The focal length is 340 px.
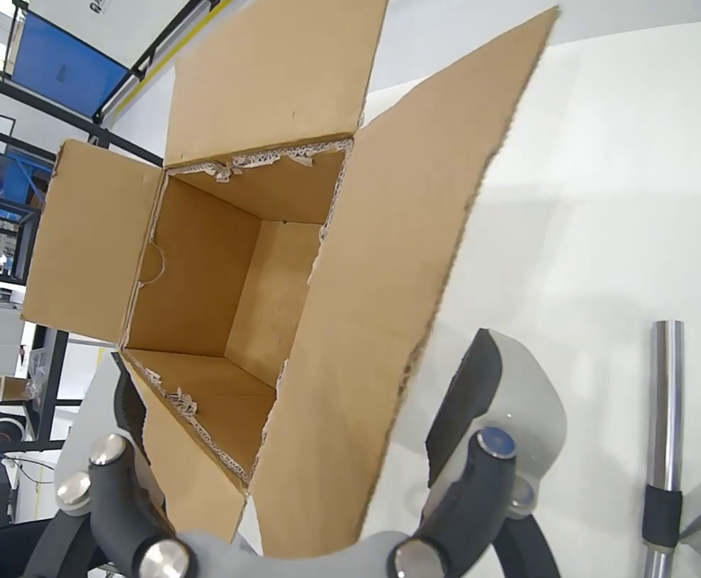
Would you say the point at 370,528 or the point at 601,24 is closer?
the point at 370,528

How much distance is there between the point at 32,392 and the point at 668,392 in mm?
1137

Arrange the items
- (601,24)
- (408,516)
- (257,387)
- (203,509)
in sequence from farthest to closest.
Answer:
(601,24), (257,387), (408,516), (203,509)

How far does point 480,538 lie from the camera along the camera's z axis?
0.205 feet

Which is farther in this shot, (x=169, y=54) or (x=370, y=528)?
(x=169, y=54)

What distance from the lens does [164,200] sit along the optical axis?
1.250ft

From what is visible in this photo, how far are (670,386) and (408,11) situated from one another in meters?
1.527

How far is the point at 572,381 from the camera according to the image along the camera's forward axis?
0.833 ft

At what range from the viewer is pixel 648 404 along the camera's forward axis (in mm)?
227

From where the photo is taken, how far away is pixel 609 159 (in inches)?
10.74

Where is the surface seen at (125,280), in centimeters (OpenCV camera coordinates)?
(-26.1, -0.7, 36.5)

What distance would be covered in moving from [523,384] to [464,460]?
0.079ft

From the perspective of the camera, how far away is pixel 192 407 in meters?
0.284

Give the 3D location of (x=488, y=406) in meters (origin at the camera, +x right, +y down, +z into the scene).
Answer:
(0.031, 0.027, 0.079)

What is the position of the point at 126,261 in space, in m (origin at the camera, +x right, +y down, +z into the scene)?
(-0.258, -0.029, 0.365)

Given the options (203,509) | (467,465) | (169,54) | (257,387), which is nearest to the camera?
(467,465)

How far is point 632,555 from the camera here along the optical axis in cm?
20.9

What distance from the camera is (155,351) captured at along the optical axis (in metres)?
0.401

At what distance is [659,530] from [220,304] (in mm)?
469

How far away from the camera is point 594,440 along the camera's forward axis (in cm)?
23.8

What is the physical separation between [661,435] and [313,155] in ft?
0.917

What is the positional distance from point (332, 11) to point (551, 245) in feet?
0.752

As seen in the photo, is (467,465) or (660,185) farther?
(660,185)
